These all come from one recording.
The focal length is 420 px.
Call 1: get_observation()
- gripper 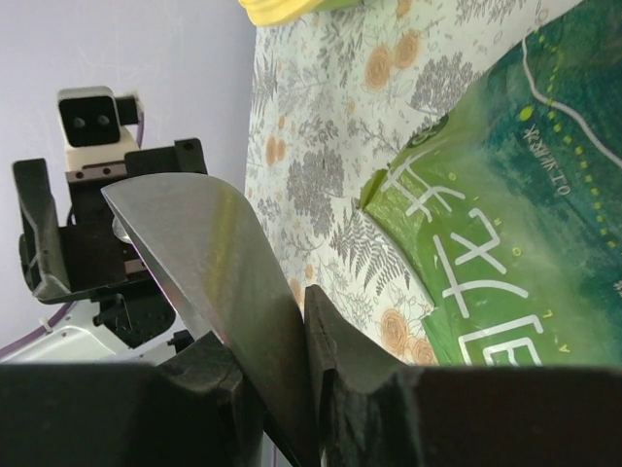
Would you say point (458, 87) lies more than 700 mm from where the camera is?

Nope.

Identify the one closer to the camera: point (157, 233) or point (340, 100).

The closer one is point (157, 233).

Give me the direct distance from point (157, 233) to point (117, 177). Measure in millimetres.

The distance is about 241 mm.

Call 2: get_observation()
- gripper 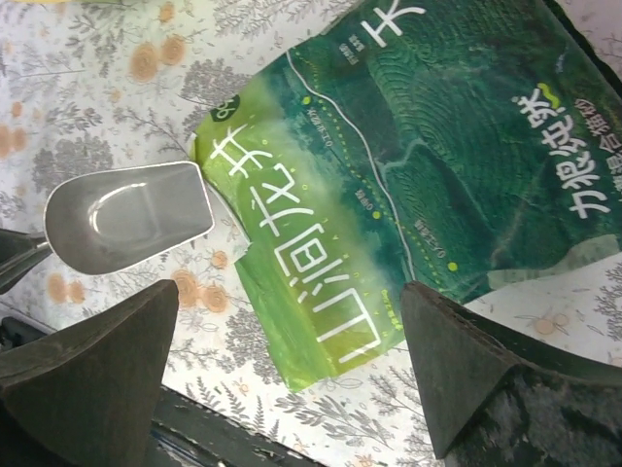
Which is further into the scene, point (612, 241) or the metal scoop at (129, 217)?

The metal scoop at (129, 217), by depth.

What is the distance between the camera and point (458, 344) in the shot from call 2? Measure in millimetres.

Its depth is about 99 mm.

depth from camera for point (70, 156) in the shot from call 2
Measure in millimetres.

It's roughly 487 mm from the lens.

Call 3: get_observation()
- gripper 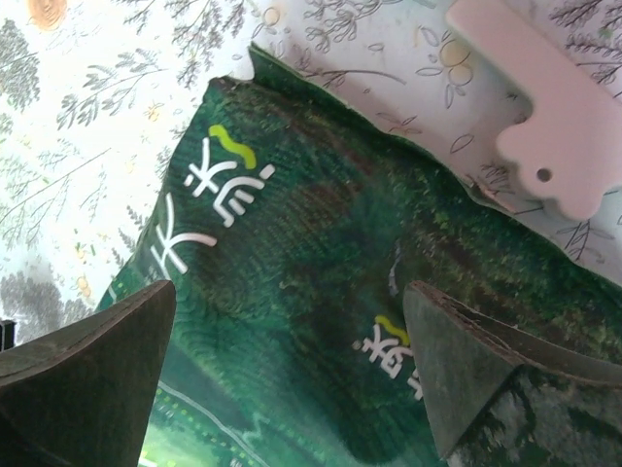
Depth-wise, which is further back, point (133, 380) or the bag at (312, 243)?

That's the bag at (312, 243).

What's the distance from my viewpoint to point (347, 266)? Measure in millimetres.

Roughly 169 mm from the viewpoint.

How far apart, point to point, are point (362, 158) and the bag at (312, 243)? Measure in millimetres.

I get 41 mm.

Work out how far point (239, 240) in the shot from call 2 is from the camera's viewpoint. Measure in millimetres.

Its depth is about 392 mm.

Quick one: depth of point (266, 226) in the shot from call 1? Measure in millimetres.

Point (266, 226) in the shot from call 1 sits about 662 mm away.

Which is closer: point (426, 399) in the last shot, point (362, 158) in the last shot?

It looks like point (426, 399) in the last shot is nearer.

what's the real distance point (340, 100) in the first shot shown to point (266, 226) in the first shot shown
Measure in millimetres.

Close to 271 mm.

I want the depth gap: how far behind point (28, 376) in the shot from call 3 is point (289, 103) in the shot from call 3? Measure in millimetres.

Looks like 120 mm.

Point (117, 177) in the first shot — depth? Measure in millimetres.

About 323 mm from the camera.

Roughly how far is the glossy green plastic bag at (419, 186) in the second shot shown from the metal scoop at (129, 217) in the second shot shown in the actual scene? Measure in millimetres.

Around 242 mm.

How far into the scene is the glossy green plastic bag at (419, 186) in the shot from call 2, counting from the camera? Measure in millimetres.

245 mm or so.

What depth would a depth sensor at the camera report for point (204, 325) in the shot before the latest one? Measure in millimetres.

Approximately 416 mm.

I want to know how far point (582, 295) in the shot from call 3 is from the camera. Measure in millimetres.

Roughly 163 mm.

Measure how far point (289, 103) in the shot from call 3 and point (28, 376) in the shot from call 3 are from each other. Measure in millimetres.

Approximately 149 mm.

